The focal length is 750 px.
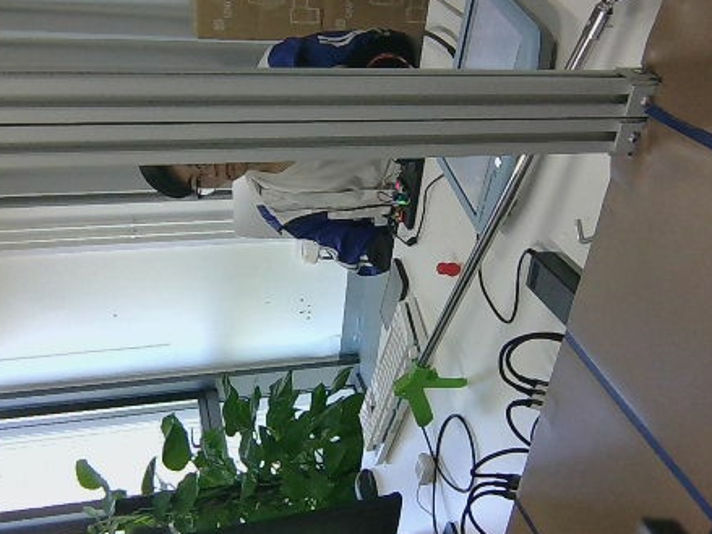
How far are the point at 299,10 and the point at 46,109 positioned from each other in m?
2.579

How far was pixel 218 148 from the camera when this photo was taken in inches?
20.46

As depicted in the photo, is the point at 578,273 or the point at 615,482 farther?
the point at 578,273

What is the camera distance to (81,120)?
0.483 meters

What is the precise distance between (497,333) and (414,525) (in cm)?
56.0

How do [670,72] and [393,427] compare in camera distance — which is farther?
[393,427]

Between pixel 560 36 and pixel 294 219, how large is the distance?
100.9 cm

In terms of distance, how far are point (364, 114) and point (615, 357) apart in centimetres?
32.7

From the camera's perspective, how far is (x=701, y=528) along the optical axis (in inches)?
23.02

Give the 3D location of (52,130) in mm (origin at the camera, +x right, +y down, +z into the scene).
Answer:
(-195, -88, 481)

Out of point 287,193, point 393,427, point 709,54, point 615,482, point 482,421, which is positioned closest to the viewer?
point 709,54

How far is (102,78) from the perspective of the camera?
48.0cm

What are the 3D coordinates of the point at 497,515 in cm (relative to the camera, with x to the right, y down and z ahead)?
(19.6, 34.5, 105.3)

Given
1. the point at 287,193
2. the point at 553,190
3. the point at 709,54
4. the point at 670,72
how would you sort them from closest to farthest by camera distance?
the point at 709,54, the point at 670,72, the point at 553,190, the point at 287,193

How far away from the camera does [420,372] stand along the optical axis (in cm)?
112.2

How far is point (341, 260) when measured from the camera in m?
1.848

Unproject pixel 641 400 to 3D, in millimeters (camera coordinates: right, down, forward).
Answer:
(243, 113, 646)

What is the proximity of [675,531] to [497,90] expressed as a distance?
0.456 meters

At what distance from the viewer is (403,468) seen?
4.890 feet

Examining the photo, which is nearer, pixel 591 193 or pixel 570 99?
pixel 570 99

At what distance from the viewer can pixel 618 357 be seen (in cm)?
67.3

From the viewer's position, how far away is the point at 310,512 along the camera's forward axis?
1.039 m

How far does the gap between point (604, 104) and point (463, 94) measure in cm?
12.0
